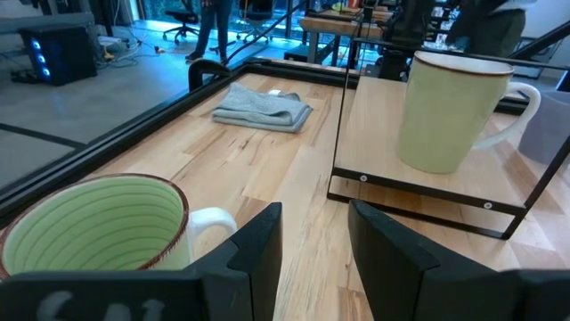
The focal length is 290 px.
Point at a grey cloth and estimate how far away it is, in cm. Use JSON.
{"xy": [254, 110], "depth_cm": 51.4}
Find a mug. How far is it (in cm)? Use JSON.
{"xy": [113, 224], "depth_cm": 19.1}
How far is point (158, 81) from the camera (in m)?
3.158
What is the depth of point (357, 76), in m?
0.752
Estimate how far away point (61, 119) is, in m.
2.265
